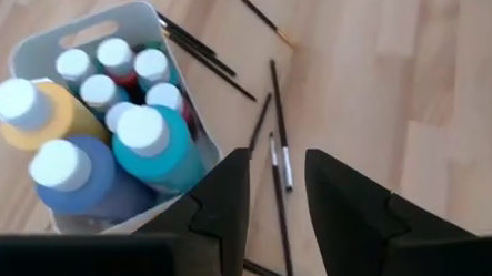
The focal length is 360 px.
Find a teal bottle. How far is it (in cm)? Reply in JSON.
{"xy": [156, 151], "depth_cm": 21.7}
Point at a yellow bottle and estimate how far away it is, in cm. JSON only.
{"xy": [41, 114], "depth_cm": 22.4}
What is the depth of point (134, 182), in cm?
27.0
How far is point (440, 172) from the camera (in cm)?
37.0
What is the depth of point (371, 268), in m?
0.063
